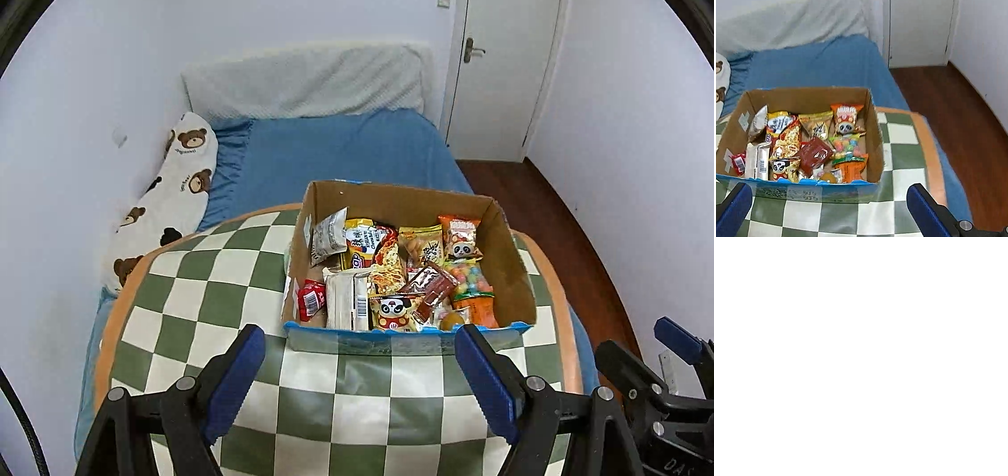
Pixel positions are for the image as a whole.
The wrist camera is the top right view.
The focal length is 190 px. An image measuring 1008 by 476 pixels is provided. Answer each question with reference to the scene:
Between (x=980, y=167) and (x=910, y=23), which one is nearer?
(x=980, y=167)

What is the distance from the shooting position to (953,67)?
2203 mm

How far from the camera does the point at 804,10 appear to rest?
142.6cm

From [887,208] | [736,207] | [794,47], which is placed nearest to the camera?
[736,207]

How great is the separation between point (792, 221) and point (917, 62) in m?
2.246

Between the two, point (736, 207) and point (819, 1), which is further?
point (819, 1)

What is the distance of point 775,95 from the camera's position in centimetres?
46.0

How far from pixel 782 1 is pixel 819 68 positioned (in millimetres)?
801

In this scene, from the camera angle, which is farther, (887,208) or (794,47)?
(794,47)

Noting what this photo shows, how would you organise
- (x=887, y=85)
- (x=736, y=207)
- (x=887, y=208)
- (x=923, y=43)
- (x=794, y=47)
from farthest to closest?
(x=923, y=43)
(x=794, y=47)
(x=887, y=85)
(x=887, y=208)
(x=736, y=207)

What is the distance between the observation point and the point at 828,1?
142.3 centimetres

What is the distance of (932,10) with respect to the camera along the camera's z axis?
1.725 m

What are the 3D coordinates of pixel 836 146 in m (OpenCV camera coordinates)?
(-0.060, 0.067, 0.438)

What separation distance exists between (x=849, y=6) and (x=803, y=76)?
83.1cm

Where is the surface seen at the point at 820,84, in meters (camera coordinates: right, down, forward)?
(-0.260, -0.217, 1.173)

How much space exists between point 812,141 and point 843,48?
1257 millimetres

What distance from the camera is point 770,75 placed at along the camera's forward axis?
1272 mm

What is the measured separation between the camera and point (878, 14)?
1.676 metres

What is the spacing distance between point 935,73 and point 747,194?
234.9 centimetres

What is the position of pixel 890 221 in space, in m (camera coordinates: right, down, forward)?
(0.069, 0.216, 0.361)

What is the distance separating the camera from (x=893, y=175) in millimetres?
426

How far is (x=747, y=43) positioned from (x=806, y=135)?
5.074ft

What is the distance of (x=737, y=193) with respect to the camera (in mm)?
85
